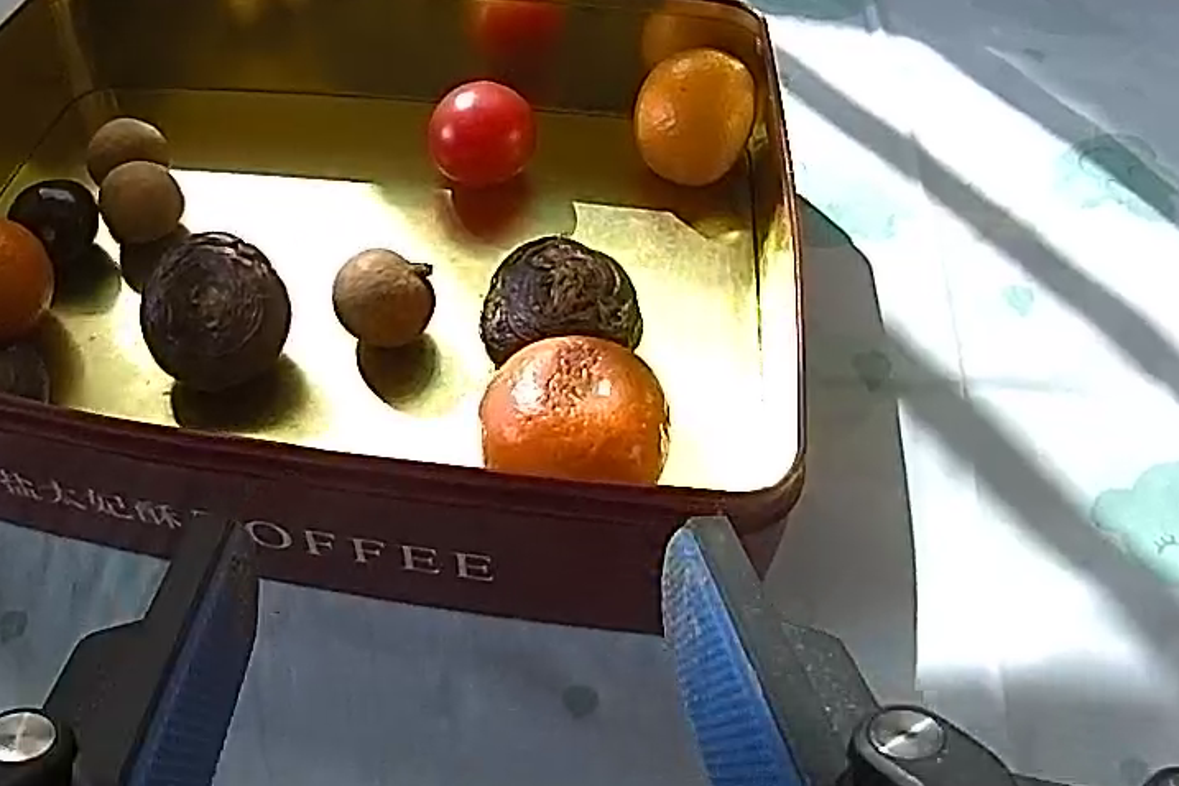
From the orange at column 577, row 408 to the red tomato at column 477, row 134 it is 4 inches.
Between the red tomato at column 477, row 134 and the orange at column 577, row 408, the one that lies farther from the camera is the red tomato.
